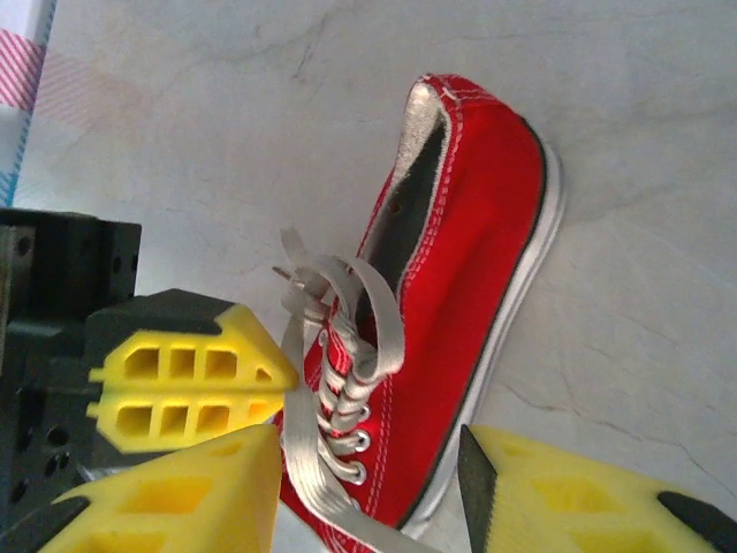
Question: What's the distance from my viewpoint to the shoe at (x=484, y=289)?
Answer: ~17.4 cm.

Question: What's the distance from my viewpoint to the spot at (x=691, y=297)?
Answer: ~16.4 cm.

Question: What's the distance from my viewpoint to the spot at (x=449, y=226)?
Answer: ~16.6 cm.

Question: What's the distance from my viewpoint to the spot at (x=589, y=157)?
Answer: ~18.7 cm.

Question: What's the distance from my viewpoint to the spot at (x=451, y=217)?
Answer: ~16.4 cm.

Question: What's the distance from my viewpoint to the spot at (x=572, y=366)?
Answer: ~18.6 cm.

